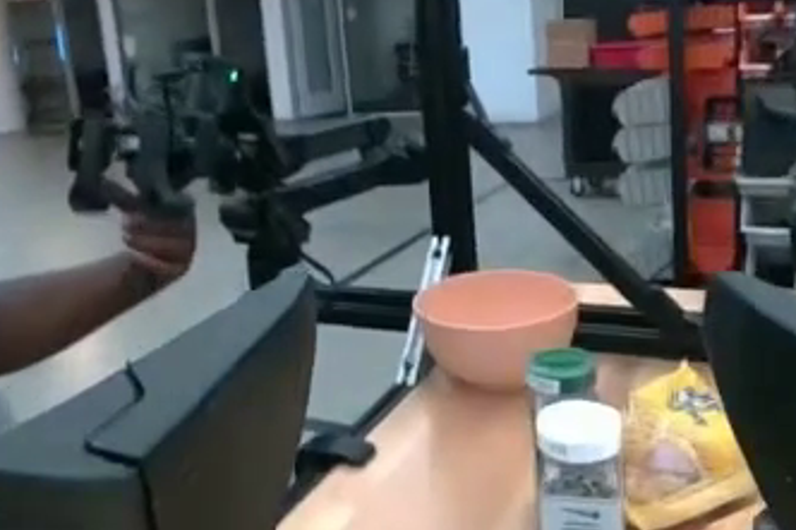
Query: Should someone who says the white lid appears left of the gripper in the wrist camera view be corrected?
Result: yes
Query: Which of right or left would make the claim 'the packet seen at (682, 456) isn't on the gripper's ___' the truth, judging by the camera view?
Result: left
